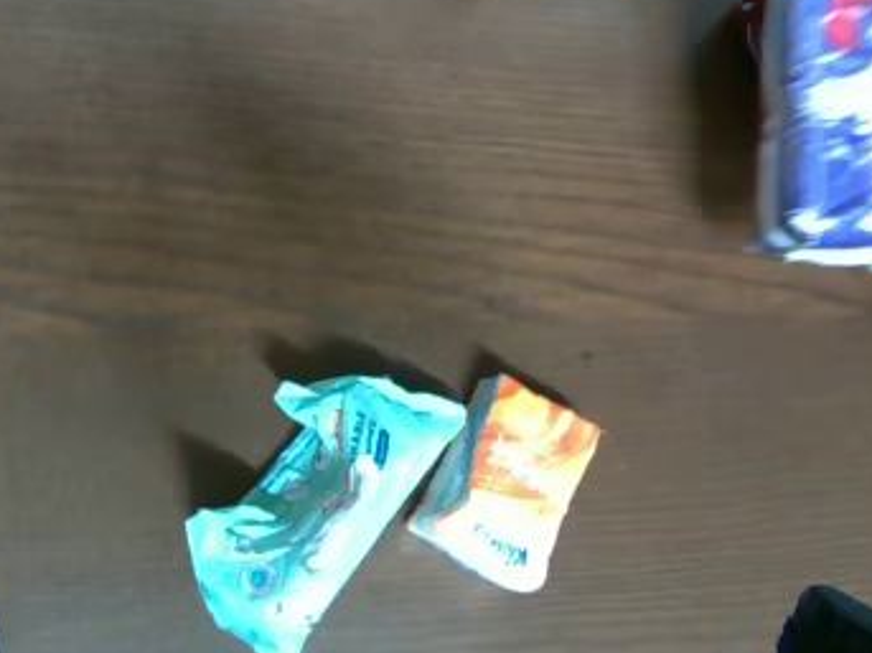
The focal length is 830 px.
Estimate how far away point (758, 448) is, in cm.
38.7
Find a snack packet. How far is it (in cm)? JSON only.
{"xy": [491, 511], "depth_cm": 31.8}
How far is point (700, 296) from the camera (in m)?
0.40
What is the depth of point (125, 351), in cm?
33.7
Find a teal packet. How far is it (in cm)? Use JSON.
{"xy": [283, 545], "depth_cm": 29.5}
